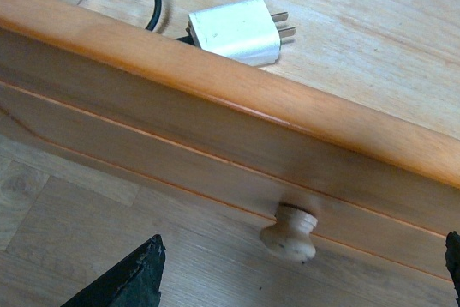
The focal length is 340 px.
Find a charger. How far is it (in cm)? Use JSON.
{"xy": [240, 32], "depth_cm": 18.9}
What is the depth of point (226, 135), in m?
0.102
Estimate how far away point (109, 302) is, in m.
0.073
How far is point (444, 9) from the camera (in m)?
0.251
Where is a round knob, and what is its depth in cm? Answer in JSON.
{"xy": [287, 240], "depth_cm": 13.7}
